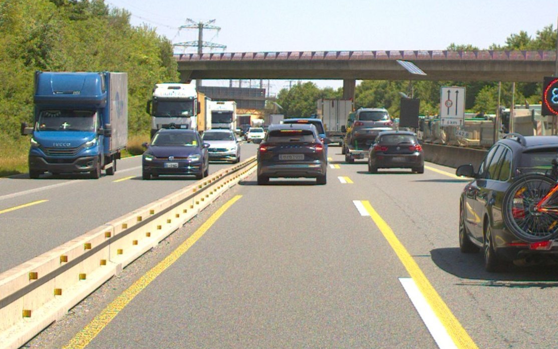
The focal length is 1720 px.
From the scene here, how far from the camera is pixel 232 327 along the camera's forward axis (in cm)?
1305

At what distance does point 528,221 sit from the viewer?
16.0 metres

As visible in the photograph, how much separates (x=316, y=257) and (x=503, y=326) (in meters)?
6.61

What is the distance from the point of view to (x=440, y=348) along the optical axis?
11957 mm

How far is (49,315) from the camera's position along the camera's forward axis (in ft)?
39.9

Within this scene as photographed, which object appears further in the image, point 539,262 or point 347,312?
point 539,262

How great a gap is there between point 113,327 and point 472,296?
391 cm

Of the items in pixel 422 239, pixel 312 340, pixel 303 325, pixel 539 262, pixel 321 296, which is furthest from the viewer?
pixel 422 239

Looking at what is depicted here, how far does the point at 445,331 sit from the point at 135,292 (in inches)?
150

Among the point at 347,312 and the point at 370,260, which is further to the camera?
the point at 370,260

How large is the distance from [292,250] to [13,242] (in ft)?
12.5

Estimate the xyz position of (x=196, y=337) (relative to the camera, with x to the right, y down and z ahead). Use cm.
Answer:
(-59, 117, 1244)

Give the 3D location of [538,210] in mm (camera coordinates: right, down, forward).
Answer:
(2501, 341, 16581)

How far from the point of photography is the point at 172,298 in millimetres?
15233

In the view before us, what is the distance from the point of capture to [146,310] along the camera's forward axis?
14.3 metres

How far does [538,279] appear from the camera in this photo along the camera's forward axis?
56.4 feet

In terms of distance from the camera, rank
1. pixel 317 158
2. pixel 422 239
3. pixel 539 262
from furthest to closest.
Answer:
pixel 317 158 > pixel 422 239 > pixel 539 262

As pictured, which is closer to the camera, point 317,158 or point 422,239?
point 422,239

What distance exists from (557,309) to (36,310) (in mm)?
4800

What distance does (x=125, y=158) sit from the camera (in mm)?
54159

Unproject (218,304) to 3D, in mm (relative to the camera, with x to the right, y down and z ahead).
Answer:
(-527, 1117, 14886)

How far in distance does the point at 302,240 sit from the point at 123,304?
26.3 ft

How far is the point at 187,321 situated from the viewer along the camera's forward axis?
13517 mm
